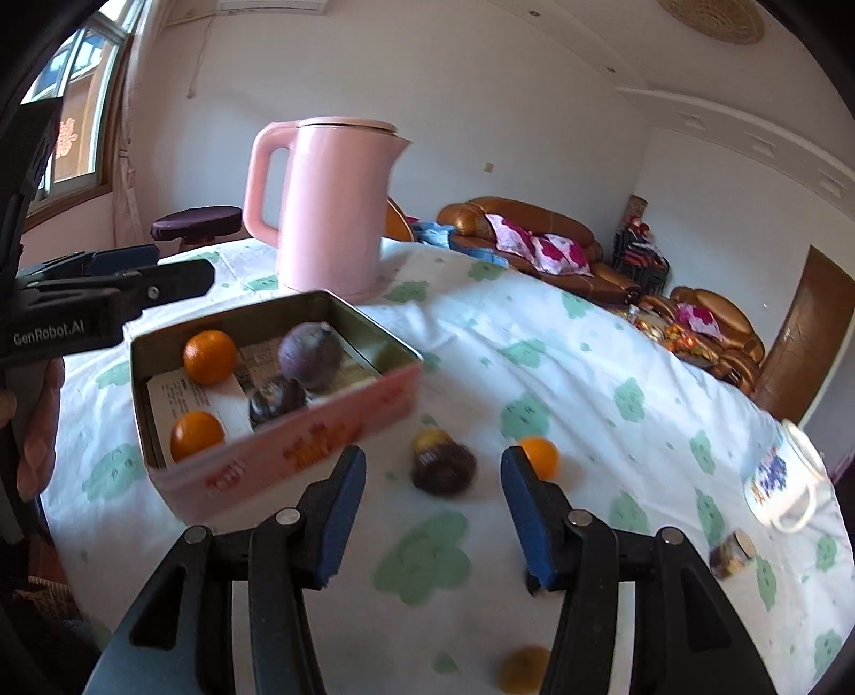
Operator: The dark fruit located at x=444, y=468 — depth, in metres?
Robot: 0.181
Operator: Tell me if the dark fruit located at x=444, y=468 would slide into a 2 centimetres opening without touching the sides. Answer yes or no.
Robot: No
